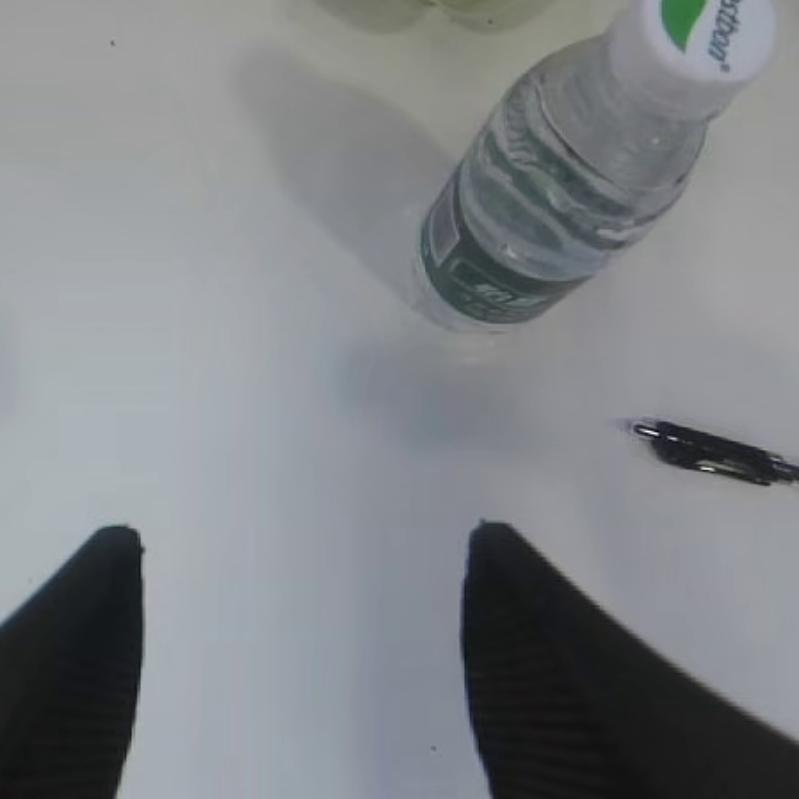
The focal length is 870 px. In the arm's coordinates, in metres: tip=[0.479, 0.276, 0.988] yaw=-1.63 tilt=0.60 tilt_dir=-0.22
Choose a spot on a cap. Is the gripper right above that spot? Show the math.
Cap: pixel (691, 40)
Going straight down, the gripper lands at: (231, 566)
Error right in the image ≈ 0.086 m
Error up in the image ≈ 0.113 m
Image right, in the arm's axes = (cos(yaw), sin(yaw)) = (cos(-1.63), sin(-1.63)) = (-0.059, -0.998)
Image up, in the arm's axes = (-sin(yaw), cos(yaw)) = (0.998, -0.059)
Move = error right × image right + error up × image up = 0.086 × (-0.059, -0.998) + 0.113 × (0.998, -0.059) = (0.108, -0.092) m
New position = tip + move = (0.479, 0.276) + (0.108, -0.092) = (0.587, 0.184) m
Distance to move = √(0.108² + (-0.092)²) = 0.142 m
Lined up (within 0.02 m)? 0.142 ≥ 0.02, so no
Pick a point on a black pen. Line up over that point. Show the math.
Black pen: pixel (680, 447)
Going straight down, the gripper lands at: (231, 566)
Error right in the image ≈ 0.175 m
Error up in the image ≈ 0.047 m
Image right, in the arm's axes = (cos(yaw), sin(yaw)) = (cos(-1.63), sin(-1.63)) = (-0.059, -0.998)
Image up, in the arm's axes = (-sin(yaw), cos(yaw)) = (0.998, -0.059)
Move = error right × image right + error up × image up = 0.175 × (-0.059, -0.998) + 0.047 × (0.998, -0.059) = (0.037, -0.177) m
New position = tip + move = (0.479, 0.276) + (0.037, -0.177) = (0.516, 0.099) m
Distance to move = √(0.037² + (-0.177)²) = 0.181 m
Lined up already (within 0.02 m)? 0.181 ≥ 0.02, so no
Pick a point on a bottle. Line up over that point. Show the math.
Bottle: pixel (589, 146)
Going straight down, the gripper lands at: (231, 566)
Error right in the image ≈ 0.082 m
Error up in the image ≈ 0.107 m
Image right, in the arm's axes = (cos(yaw), sin(yaw)) = (cos(-1.63), sin(-1.63)) = (-0.059, -0.998)
Image up, in the arm's axes = (-sin(yaw), cos(yaw)) = (0.998, -0.059)
Move = error right × image right + error up × image up = 0.082 × (-0.059, -0.998) + 0.107 × (0.998, -0.059) = (0.102, -0.088) m
New position = tip + move = (0.479, 0.276) + (0.102, -0.088) = (0.581, 0.188) m
Distance to move = √(0.102² + (-0.088)²) = 0.135 m
Lined up already (within 0.02 m)? 0.135 ≥ 0.02, so no
